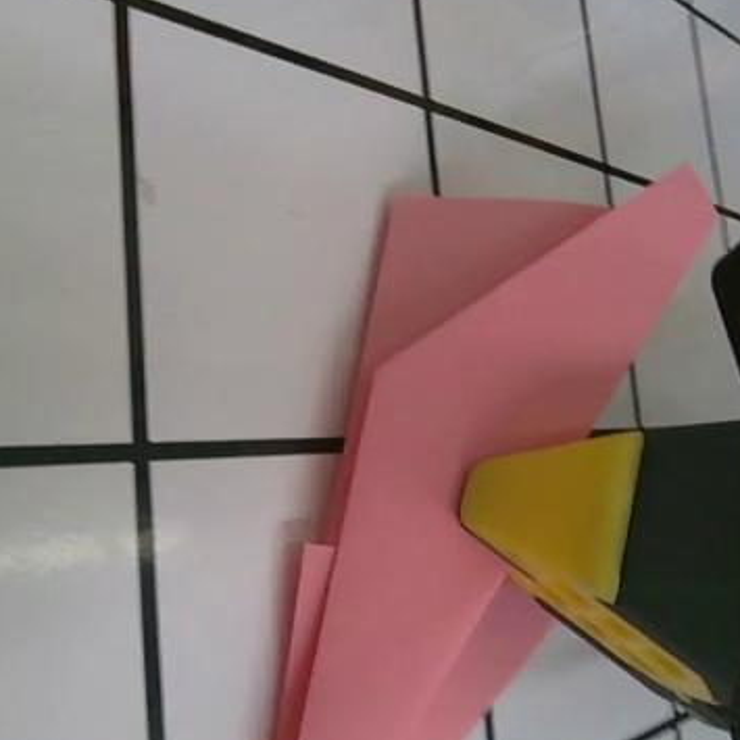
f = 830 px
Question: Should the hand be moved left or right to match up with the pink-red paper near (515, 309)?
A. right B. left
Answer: A.

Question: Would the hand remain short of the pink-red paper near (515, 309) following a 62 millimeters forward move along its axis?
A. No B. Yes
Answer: B.

